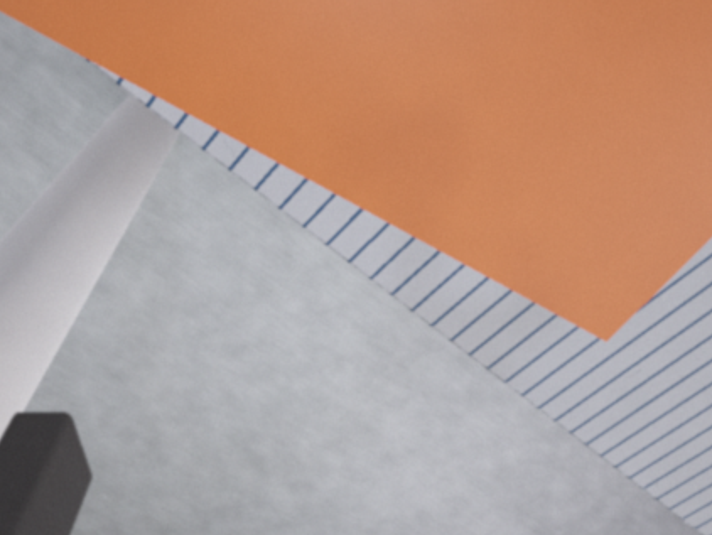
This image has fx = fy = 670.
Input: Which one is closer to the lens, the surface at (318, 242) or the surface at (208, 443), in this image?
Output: The surface at (318, 242).
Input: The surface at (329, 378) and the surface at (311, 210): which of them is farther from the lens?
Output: The surface at (329, 378).
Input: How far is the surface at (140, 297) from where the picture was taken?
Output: ~1128 millimeters.
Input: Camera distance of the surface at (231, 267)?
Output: ~1104 millimeters.
